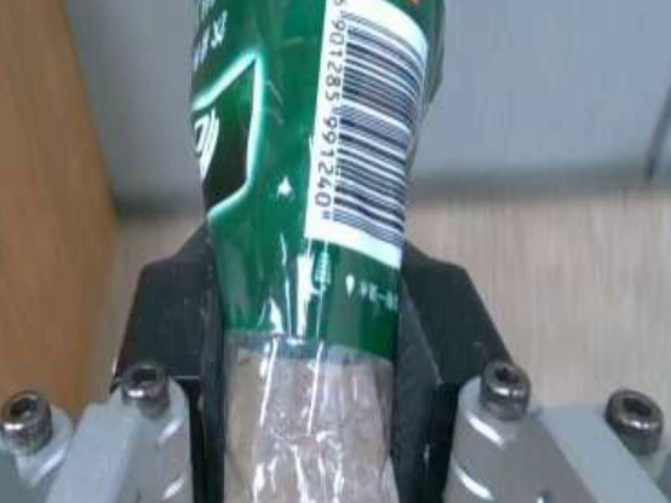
Depth of the point at column 491, row 277 from the viewer?
Answer:
64.0 cm, roughly.
Give me the depth of the point at column 572, row 148.
Answer:
61.3 cm, roughly.
Compared with the point at column 131, row 212, is the point at column 74, row 237 closer to the camera?
Answer:
Yes
Does the point at column 503, row 233 fall at a range of less than 31 cm from the camera?
Answer:
No
From the camera, how far is the point at column 61, row 136?
Answer:
Depth: 46.8 cm.
